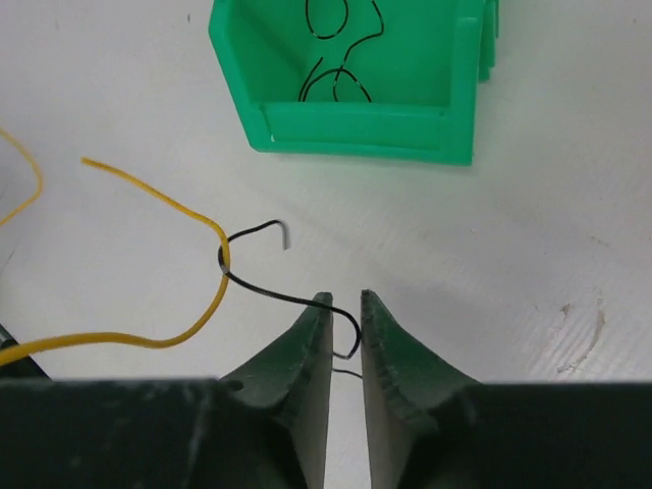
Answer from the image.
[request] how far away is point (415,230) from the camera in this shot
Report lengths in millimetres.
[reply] ~239 millimetres
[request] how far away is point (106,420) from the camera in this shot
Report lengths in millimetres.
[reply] ~32 millimetres
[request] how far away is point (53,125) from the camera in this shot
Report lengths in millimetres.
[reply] ~354 millimetres
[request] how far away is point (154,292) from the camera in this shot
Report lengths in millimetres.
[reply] ~299 millimetres
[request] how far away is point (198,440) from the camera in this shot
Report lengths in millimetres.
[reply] ~32 millimetres
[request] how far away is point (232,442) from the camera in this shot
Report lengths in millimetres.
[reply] ~40 millimetres
